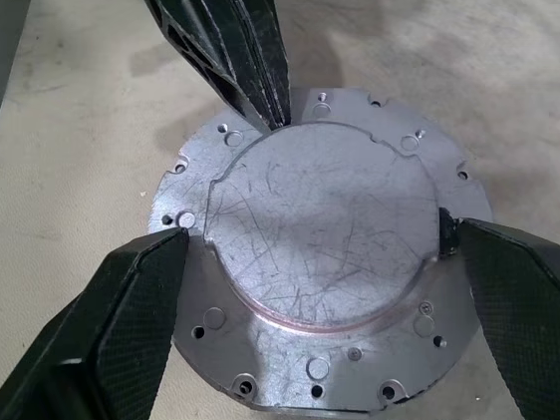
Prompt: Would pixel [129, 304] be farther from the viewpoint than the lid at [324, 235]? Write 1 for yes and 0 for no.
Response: 0

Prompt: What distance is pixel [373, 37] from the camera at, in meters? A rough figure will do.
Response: 0.16

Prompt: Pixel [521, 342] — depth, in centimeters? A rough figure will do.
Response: 7

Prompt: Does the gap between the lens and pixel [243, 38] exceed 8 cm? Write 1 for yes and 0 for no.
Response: 1

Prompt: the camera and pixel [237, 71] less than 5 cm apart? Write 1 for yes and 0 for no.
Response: 0

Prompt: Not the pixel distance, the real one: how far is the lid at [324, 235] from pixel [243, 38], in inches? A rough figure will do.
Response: 2

